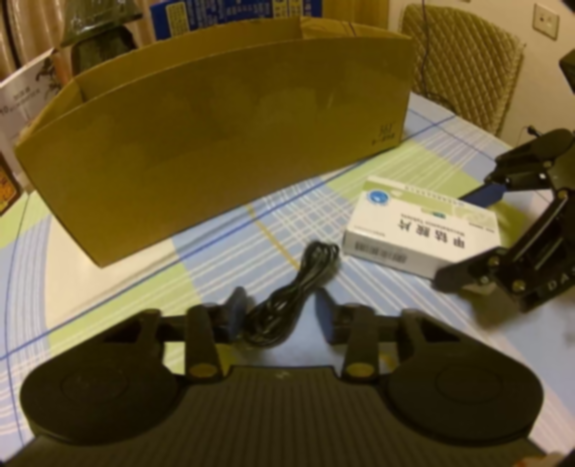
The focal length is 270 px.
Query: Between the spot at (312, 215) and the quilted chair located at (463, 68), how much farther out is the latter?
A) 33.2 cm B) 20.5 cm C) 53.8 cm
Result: A
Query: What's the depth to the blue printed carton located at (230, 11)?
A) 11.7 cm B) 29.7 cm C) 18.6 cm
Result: B
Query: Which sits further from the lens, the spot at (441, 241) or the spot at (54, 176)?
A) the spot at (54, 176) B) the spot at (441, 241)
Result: B
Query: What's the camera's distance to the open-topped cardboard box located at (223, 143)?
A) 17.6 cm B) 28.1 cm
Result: A
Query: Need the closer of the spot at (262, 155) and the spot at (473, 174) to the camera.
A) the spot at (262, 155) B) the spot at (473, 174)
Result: A
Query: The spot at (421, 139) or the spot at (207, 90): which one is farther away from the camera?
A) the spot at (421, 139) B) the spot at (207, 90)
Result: A
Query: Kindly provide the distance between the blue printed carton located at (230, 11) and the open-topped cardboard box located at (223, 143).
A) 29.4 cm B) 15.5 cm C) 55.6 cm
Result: A
